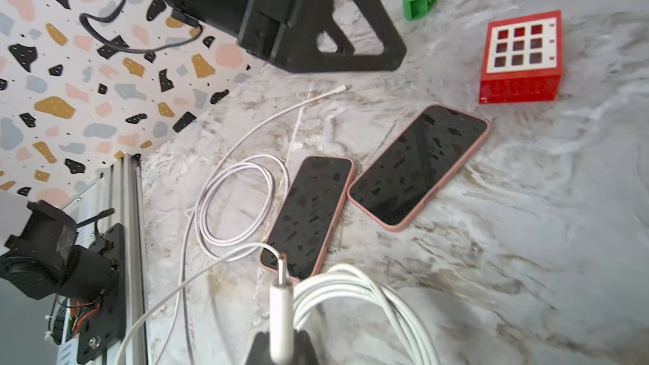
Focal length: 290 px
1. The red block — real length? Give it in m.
Approx. 0.094 meters.
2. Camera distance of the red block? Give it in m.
Approx. 0.284 meters.
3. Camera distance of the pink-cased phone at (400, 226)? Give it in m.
Approx. 0.280 meters.
